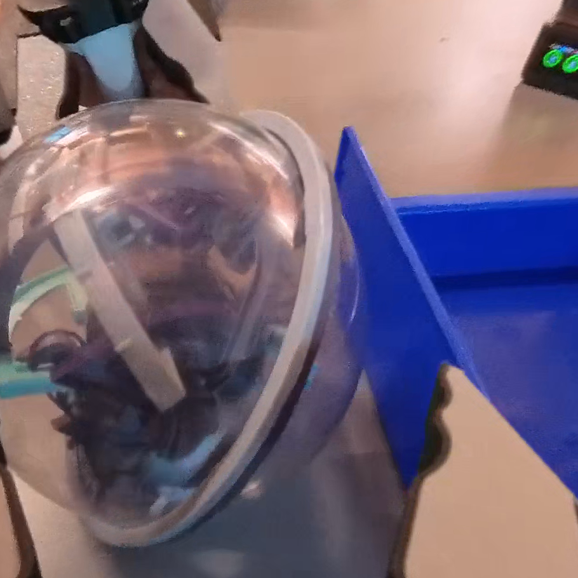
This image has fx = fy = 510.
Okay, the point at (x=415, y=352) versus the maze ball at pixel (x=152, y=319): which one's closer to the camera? The maze ball at pixel (x=152, y=319) is closest.
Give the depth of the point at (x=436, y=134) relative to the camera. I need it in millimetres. Looks like 510 mm.
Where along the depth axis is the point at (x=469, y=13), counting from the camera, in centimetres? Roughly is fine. About 73 cm.
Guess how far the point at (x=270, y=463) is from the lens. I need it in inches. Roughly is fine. Looks like 6 in.
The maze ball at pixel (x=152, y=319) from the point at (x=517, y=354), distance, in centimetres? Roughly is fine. 26 cm
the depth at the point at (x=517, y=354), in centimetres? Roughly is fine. Around 32 cm.
